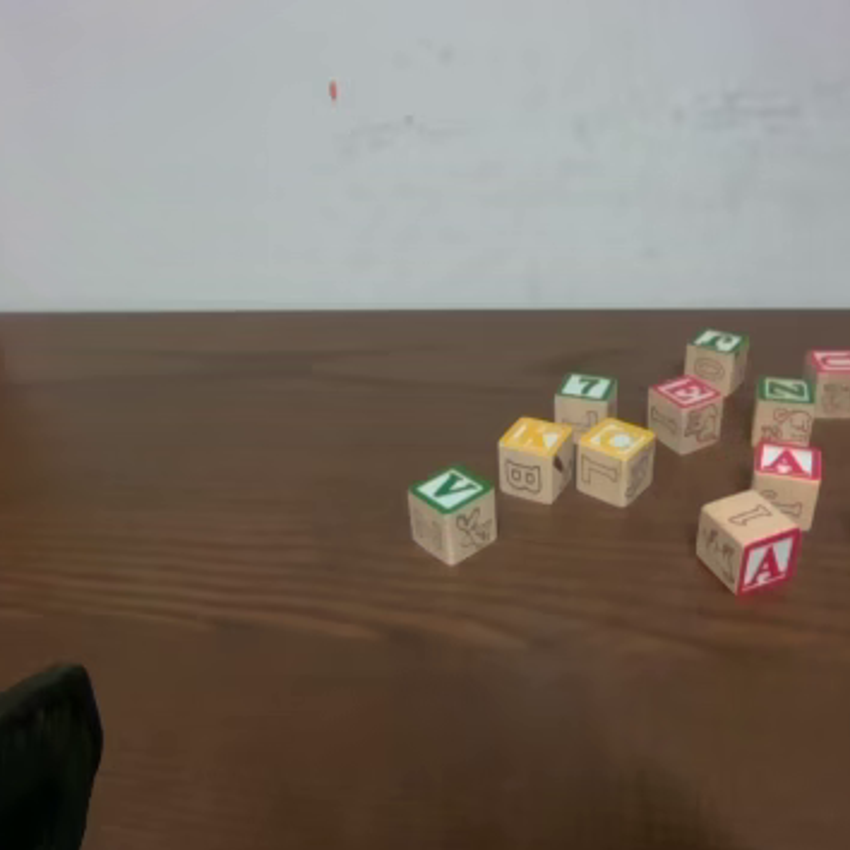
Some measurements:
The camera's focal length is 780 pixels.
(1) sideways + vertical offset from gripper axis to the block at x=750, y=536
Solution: right: 4.6 inches, down: 4.3 inches
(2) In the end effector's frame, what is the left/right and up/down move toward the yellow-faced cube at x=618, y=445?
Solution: right: 2.9 inches, down: 4.1 inches
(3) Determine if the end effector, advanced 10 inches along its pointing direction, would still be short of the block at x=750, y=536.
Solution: no
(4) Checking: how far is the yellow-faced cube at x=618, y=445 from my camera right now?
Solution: approx. 15.2 inches
